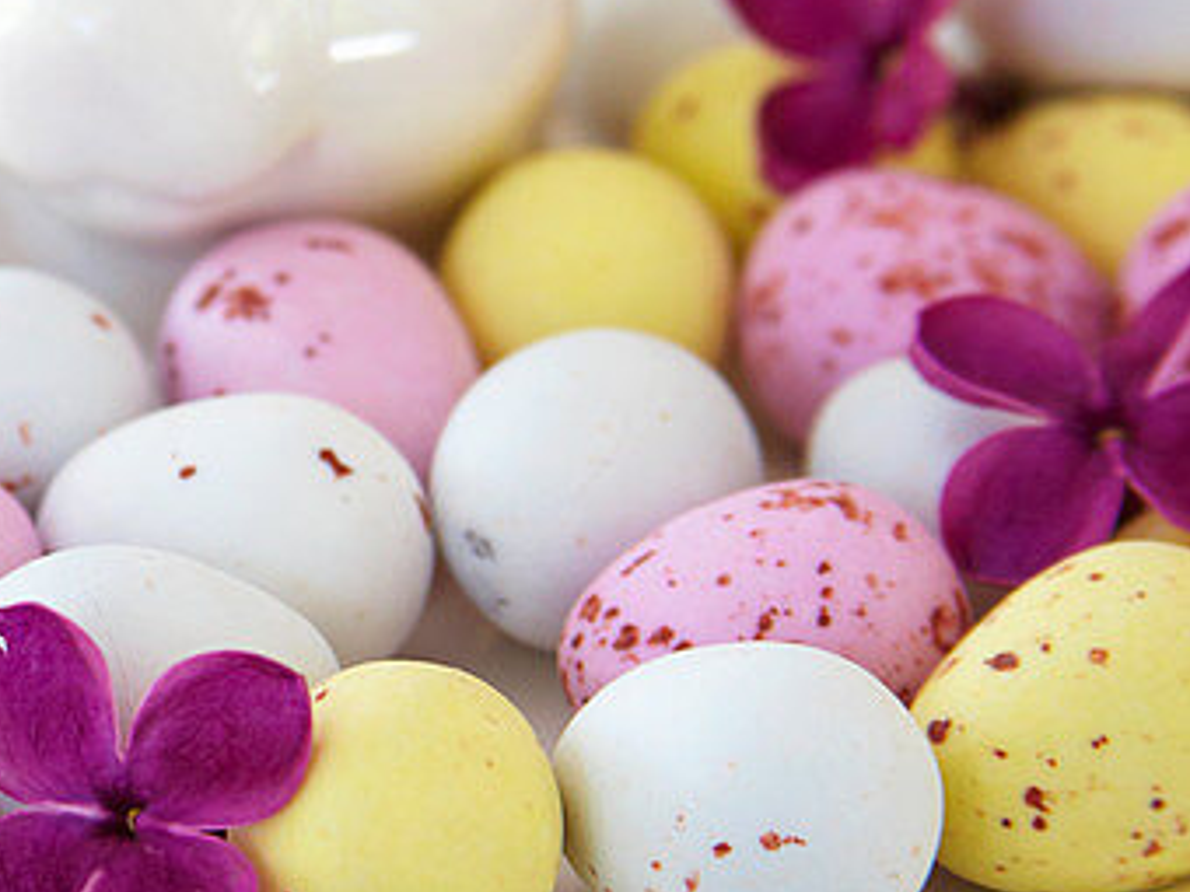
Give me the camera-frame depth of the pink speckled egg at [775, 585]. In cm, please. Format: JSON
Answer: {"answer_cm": 36.9}
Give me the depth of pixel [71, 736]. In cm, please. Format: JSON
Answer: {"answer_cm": 35.3}
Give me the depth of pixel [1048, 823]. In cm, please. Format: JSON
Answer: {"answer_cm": 35.8}
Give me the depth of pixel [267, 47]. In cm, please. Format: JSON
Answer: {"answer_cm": 38.2}
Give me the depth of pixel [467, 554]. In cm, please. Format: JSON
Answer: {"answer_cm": 38.5}
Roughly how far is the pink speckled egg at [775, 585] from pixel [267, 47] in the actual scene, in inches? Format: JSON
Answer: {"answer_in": 2.0}
